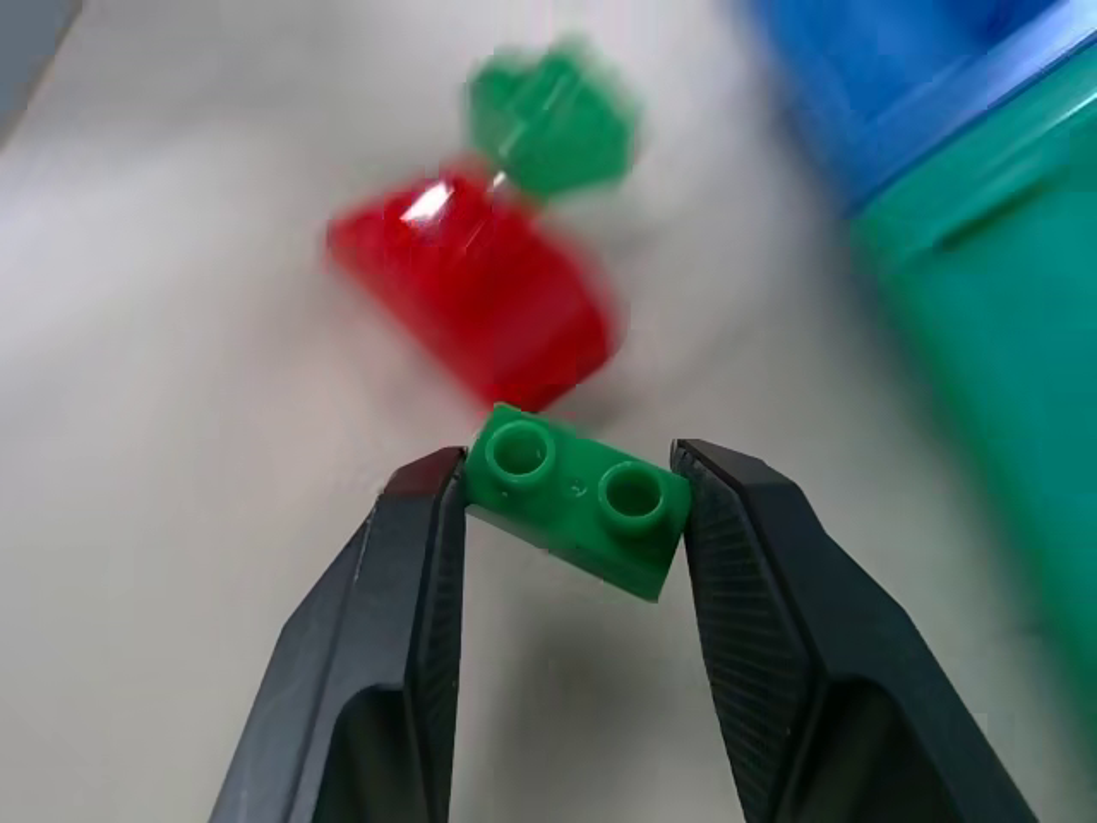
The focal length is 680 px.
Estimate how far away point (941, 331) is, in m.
0.11
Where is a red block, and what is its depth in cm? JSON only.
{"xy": [504, 304], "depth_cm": 12.2}
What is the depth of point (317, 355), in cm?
13.5
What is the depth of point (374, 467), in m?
0.12
